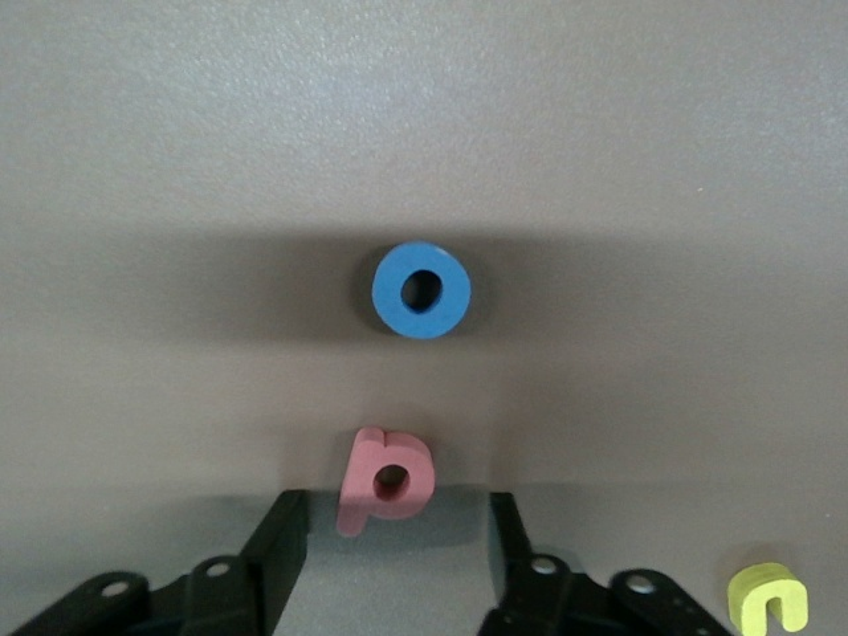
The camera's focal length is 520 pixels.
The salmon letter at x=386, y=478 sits 0.018 meters from the gripper's fingertips.
